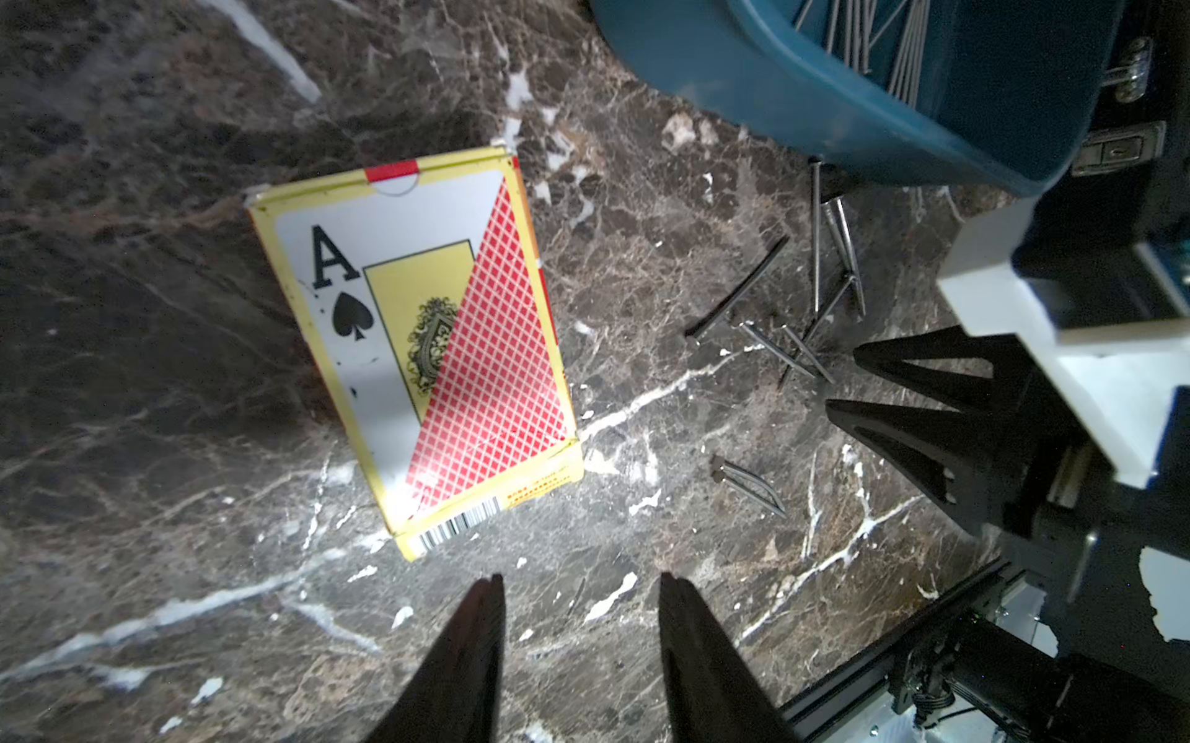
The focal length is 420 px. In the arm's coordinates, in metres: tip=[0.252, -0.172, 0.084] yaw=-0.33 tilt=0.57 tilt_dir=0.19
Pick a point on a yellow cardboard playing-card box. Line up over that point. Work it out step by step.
Yellow cardboard playing-card box: at (403, 249)
Where the gripper would land: (510, 495)
Offset right in the picture ≈ -0.026 m
Offset up in the picture ≈ 0.073 m
Picture right, in the arm's axes = (cos(yaw), sin(yaw)) = (cos(-0.33), sin(-0.33)) = (0.946, -0.324)
Picture up, in the arm's axes = (-sin(yaw), cos(yaw)) = (0.324, 0.946)
Move = offset right * picture right + offset up * picture up = -0.026 * (0.946, -0.324) + 0.073 * (0.324, 0.946) = (-0.001, 0.077) m
Goal = tip + move = (0.252, -0.172) + (-0.001, 0.077) = (0.251, -0.095) m
Length of the move = sqrt((-0.001)^2 + 0.077^2) = 0.077 m
Already lined up (within 0.02 m)? 0.077 >= 0.02, so no
